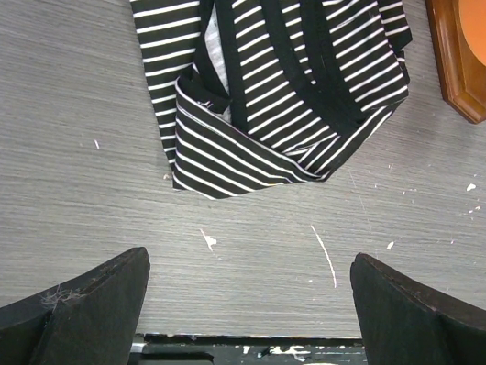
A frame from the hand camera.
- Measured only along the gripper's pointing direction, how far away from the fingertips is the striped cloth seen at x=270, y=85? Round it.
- 0.17 metres
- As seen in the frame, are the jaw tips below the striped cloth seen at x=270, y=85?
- yes
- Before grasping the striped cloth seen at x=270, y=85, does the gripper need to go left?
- no
